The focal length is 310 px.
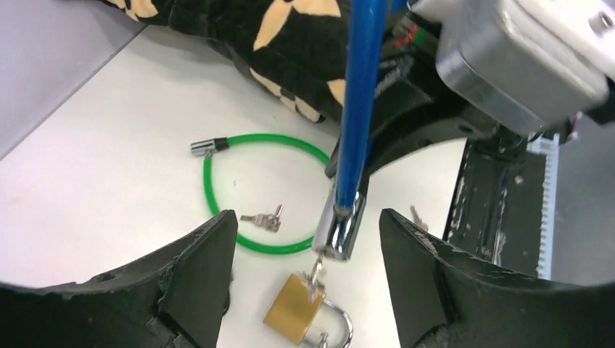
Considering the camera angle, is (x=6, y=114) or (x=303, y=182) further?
(x=6, y=114)

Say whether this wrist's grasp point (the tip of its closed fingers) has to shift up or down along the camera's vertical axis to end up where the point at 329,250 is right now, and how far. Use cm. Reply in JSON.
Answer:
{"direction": "down", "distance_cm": 2.4}

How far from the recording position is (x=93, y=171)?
0.501m

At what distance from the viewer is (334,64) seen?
0.415 metres

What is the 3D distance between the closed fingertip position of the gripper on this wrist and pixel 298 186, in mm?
322

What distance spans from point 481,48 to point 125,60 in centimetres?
72.8

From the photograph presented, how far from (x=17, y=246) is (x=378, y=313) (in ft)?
1.667

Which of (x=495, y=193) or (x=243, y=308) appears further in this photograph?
(x=495, y=193)

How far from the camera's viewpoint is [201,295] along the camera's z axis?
9.8cm

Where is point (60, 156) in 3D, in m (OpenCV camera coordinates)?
(-0.423, -0.032, 0.521)

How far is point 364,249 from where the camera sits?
41.9 cm

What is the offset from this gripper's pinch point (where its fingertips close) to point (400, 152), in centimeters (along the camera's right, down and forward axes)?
(5.8, -3.3, 4.8)

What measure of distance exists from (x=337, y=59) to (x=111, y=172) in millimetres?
395

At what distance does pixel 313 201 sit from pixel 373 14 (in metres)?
0.367

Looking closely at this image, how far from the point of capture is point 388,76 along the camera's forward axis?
146 mm

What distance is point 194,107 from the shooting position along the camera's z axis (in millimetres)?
562

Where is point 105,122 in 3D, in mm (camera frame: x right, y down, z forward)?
(-368, -93, 553)

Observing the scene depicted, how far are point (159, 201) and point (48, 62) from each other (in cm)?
36.9

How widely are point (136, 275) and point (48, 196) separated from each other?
0.546m

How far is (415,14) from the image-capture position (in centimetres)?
13.3

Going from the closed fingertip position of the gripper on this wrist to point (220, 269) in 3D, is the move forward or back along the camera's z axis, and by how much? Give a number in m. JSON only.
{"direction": "back", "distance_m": 0.030}

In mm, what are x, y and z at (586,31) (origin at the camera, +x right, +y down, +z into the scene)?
(69, -36, 78)

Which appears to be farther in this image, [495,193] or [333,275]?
[495,193]

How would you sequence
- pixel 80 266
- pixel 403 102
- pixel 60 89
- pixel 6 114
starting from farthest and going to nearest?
pixel 60 89, pixel 6 114, pixel 80 266, pixel 403 102

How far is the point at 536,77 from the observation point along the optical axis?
0.280 ft

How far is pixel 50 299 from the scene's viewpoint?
1.71 inches

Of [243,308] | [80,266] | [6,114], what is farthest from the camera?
[6,114]
